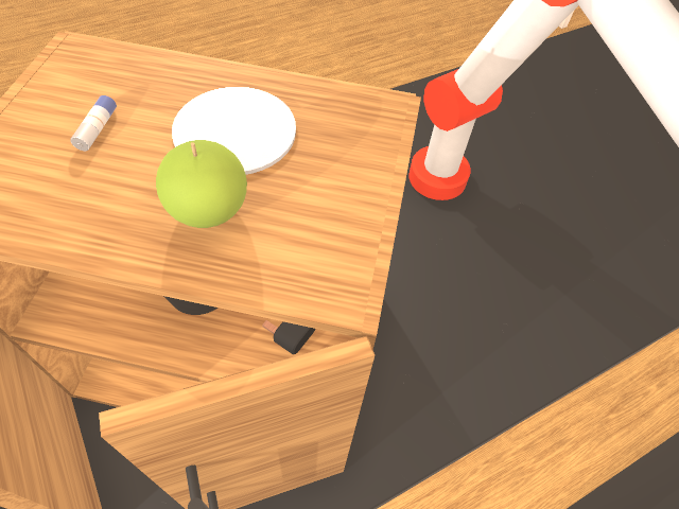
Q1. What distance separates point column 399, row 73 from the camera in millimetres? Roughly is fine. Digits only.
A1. 2294

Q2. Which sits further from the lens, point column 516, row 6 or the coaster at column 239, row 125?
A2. point column 516, row 6

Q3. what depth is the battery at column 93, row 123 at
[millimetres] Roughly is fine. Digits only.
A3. 412

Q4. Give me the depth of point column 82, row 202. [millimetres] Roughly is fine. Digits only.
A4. 385

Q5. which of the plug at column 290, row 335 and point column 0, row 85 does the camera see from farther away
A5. point column 0, row 85

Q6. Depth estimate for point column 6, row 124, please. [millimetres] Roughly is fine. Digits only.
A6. 424

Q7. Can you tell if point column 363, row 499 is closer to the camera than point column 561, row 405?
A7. yes

